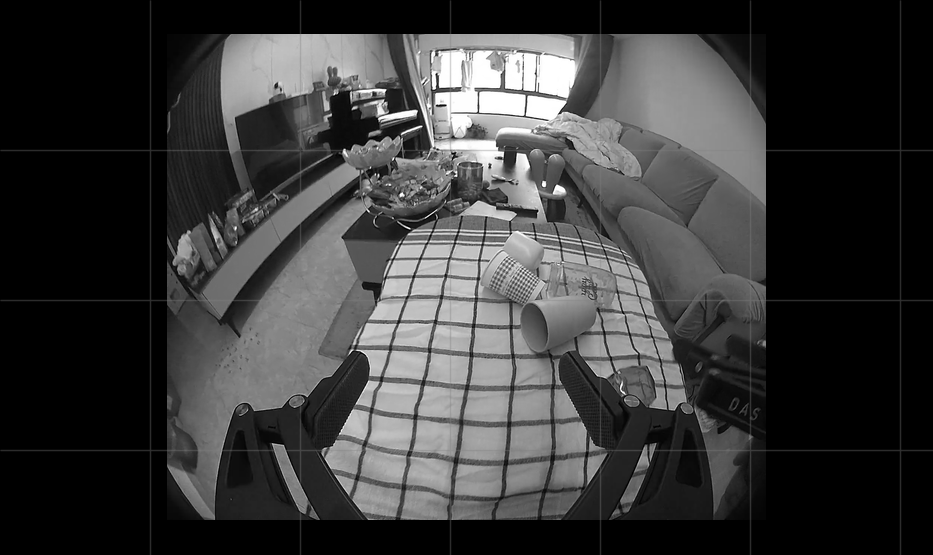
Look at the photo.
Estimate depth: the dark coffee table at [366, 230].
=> 0.714 metres.
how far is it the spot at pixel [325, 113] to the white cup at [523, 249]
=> 2.454 metres.
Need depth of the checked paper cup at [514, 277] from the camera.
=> 0.352 metres.
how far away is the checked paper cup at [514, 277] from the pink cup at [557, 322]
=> 0.104 metres.
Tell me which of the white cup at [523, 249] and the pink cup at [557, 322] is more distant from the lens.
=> The white cup.
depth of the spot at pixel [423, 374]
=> 0.298 metres.
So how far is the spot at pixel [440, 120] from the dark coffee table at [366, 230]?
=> 4.188 metres.
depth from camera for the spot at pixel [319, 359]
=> 0.801 metres.
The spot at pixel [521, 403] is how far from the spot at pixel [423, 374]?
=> 0.137 metres.
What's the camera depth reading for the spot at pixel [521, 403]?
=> 0.267 metres.
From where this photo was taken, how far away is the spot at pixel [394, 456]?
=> 0.215 metres.
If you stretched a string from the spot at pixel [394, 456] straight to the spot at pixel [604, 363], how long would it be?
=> 0.325 metres.
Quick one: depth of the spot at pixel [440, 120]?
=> 3.588 metres.
